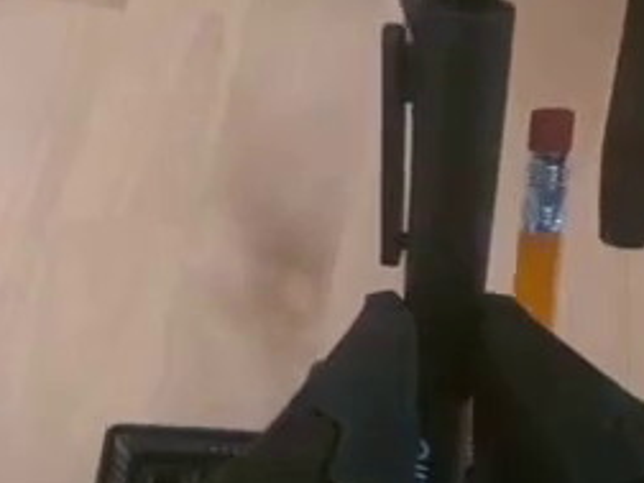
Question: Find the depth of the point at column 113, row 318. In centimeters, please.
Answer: 26.2

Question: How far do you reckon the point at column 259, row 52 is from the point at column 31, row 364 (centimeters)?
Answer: 13.4

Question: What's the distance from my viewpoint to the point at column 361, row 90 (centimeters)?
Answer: 29.7

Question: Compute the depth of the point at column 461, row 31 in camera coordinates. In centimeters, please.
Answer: 7.9

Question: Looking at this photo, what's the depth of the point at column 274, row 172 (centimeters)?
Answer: 28.4

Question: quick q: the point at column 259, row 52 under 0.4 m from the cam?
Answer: Yep.

